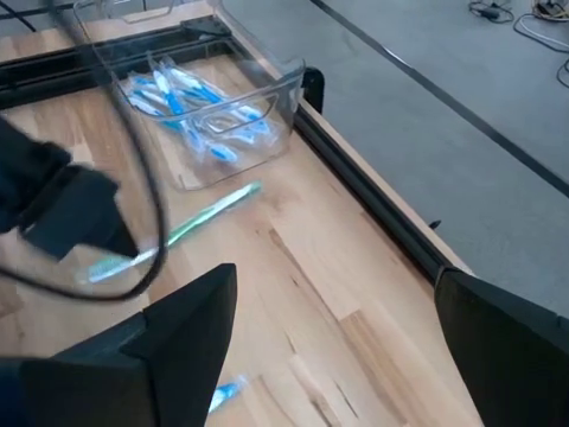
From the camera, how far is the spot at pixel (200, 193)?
~16.4 in
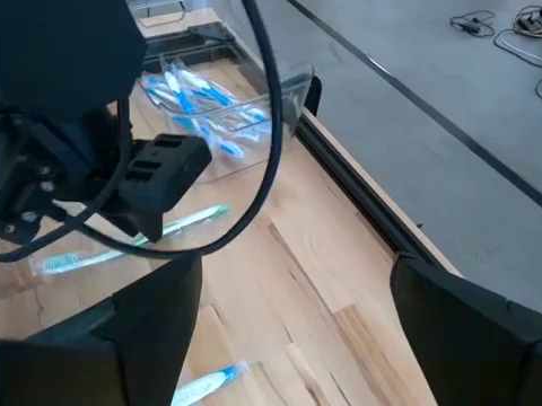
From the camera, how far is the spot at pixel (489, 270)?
~53.8 in
